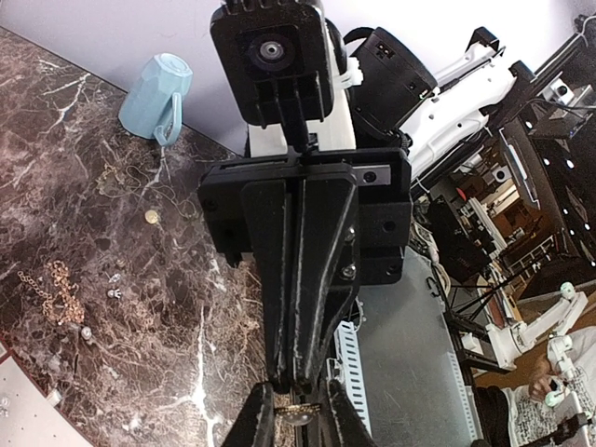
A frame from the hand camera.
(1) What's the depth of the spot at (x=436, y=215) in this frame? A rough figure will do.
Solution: I'd estimate 133 inches.
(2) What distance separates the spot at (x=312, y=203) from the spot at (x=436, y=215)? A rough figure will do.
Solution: Approximately 143 inches.
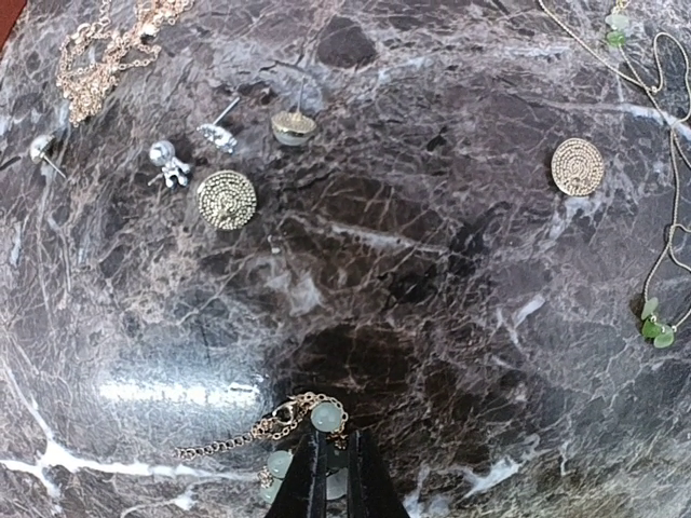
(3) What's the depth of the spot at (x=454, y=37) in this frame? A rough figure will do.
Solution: I'd estimate 3 inches.
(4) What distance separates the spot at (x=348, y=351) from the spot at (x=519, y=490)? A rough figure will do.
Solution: Approximately 3 inches.
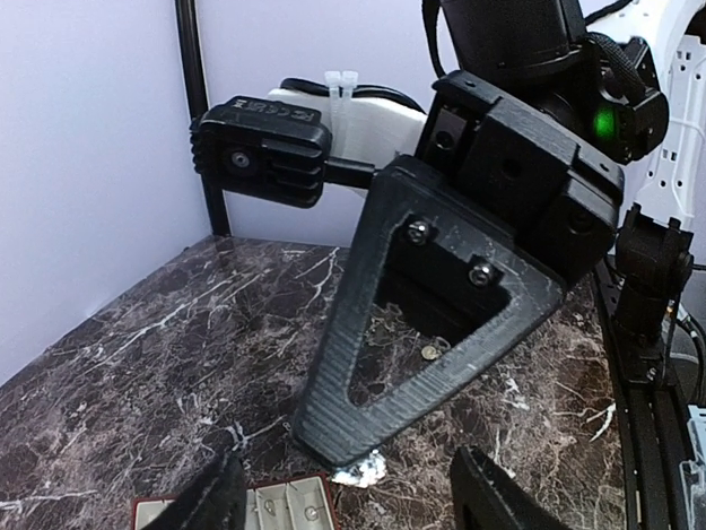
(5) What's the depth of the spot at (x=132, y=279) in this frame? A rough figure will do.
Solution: I'd estimate 25 inches.
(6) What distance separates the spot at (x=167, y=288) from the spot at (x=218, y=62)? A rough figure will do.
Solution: Approximately 18 inches.
